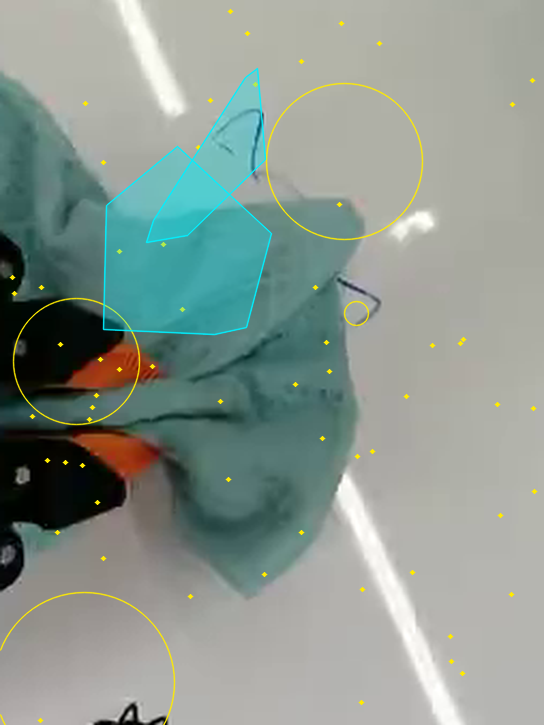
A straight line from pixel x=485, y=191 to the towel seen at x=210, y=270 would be 173 mm long.
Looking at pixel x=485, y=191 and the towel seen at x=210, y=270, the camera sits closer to the towel seen at x=210, y=270.
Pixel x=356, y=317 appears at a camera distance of 250 mm.
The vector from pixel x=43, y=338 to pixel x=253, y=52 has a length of 198 mm.
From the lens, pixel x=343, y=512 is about 231 mm away.
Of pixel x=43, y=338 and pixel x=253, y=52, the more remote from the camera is pixel x=253, y=52.
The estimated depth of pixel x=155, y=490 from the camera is 203 mm.
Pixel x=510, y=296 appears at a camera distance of 287 mm.
